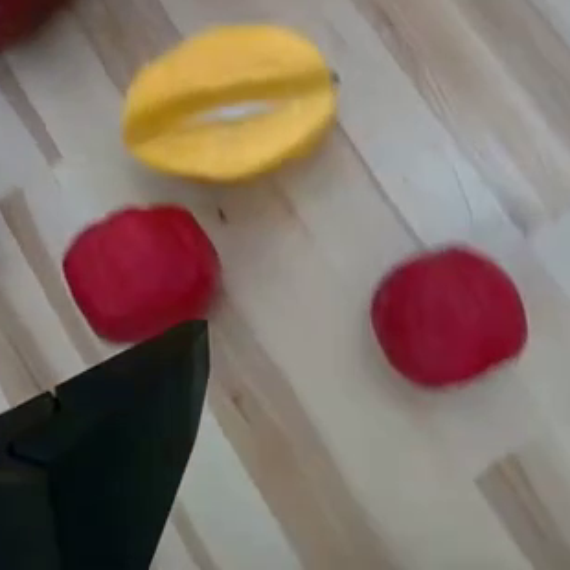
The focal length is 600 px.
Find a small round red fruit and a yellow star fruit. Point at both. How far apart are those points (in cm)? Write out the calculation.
Small round red fruit: at (449, 317), depth ≈ 23.7 cm
Yellow star fruit: at (232, 100), depth ≈ 26.9 cm
Gap across the image ≈ 13.1 cm
Depth gap = 26.9 - 23.7 = 3.2 cm
Distance = √(gap across the image² + depth gap²) = √(13.1² + 3.2²) = 13.5 cm
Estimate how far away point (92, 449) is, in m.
0.067
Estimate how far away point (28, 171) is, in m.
0.321
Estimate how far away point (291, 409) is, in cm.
29.2
